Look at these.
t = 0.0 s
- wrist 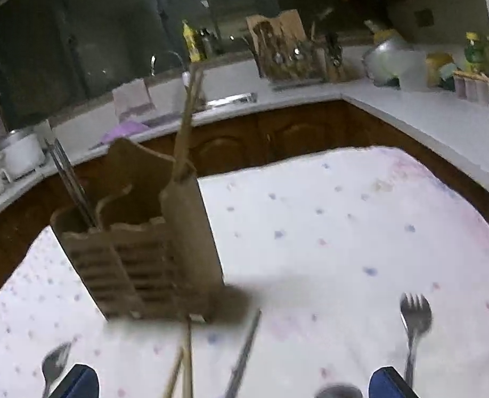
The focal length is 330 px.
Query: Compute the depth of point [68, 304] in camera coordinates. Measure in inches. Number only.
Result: 15.3
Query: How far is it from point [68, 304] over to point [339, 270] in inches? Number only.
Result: 14.1
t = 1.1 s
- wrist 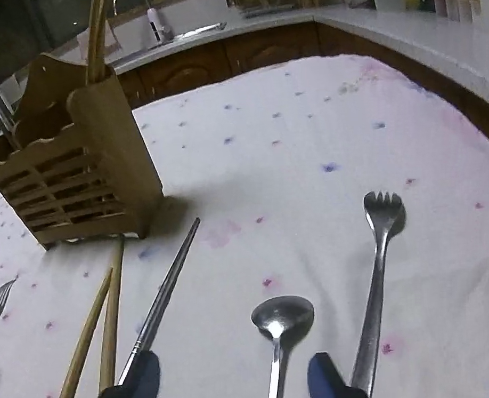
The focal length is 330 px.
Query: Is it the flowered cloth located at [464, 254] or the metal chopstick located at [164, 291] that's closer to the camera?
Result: flowered cloth
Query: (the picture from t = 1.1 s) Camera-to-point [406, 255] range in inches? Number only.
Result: 7.4
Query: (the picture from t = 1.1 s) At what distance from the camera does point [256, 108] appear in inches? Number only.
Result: 18.0
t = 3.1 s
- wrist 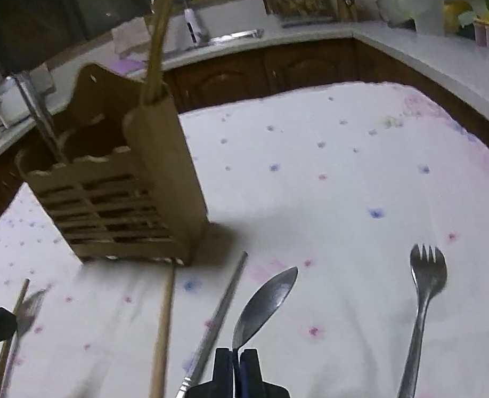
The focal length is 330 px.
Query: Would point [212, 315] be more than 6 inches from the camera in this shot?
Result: yes
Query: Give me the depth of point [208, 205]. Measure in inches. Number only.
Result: 13.9
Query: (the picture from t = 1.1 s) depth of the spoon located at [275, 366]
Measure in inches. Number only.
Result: 6.0
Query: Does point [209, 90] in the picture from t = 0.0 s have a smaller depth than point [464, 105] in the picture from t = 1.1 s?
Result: no
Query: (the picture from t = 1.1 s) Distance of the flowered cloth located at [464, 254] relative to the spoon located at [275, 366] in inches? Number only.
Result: 5.5
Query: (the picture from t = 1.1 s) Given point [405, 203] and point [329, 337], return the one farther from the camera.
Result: point [405, 203]
